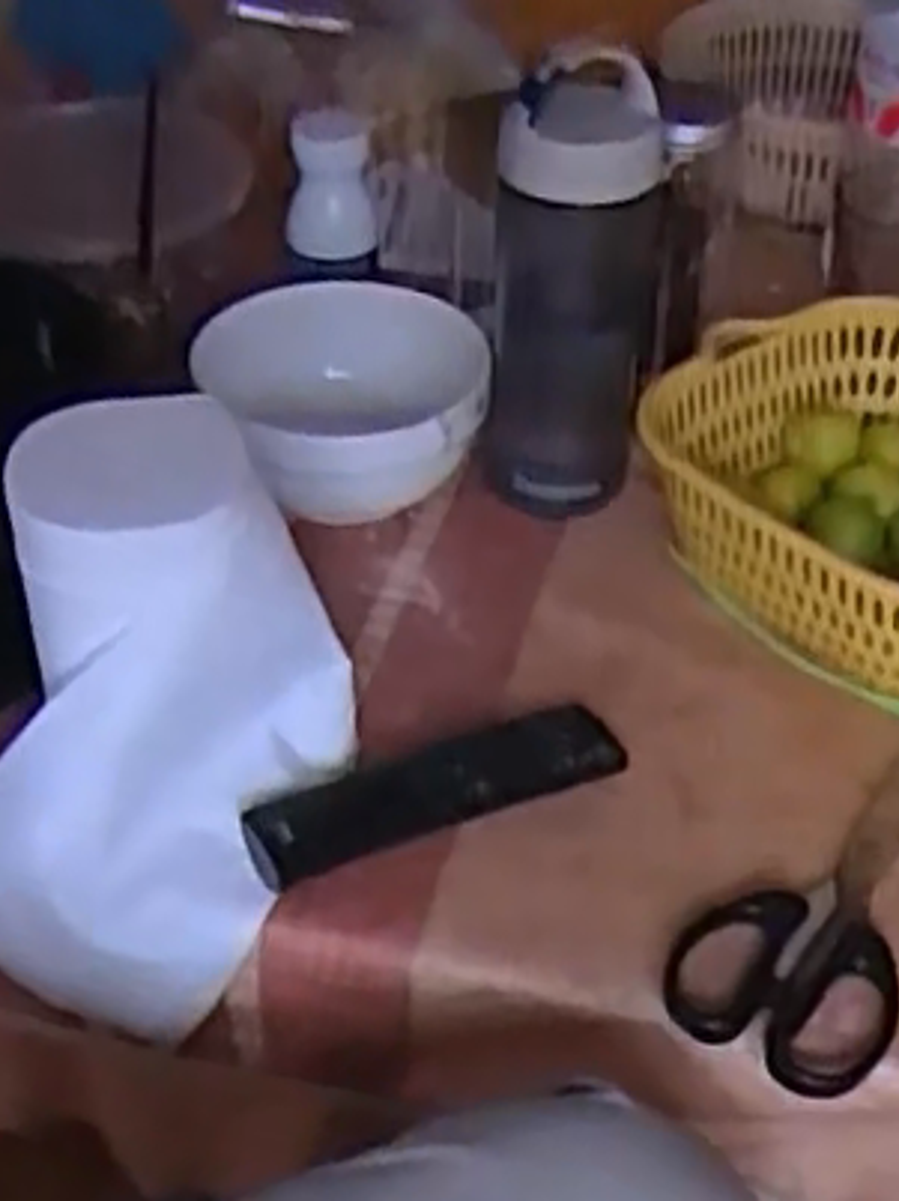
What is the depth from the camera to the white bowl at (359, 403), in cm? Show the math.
Edges: (190, 373), (492, 373)
Physical size parallel to the image plane ~ 14.2 cm
Size in the image = 492 - 190 = 302 px
Focal length ~ 1720 px
Distance = focal length * physical size / size in the image = 1720 * 14.2 / 302 = 80.9 cm
